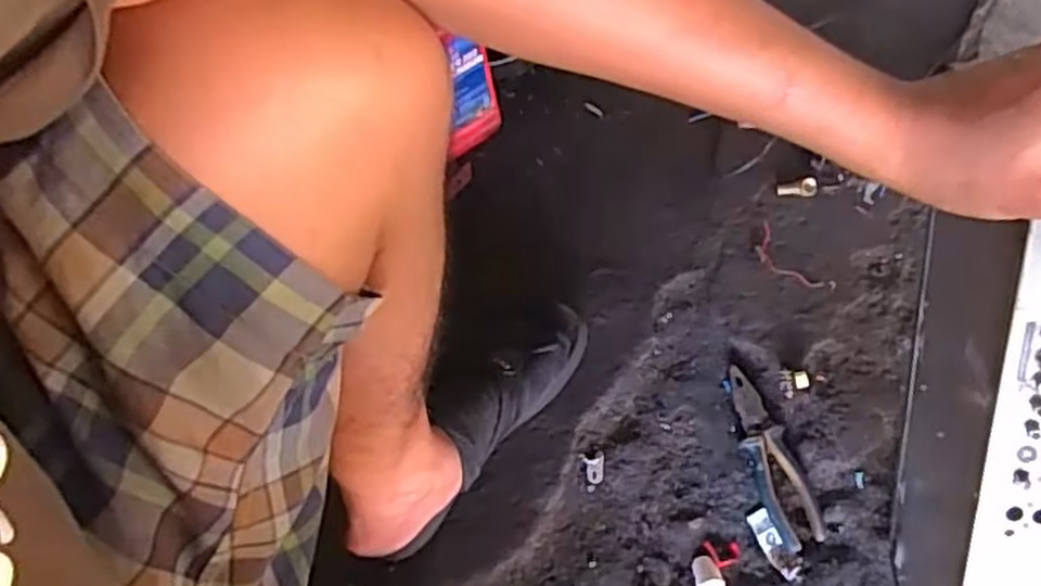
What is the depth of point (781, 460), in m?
0.778
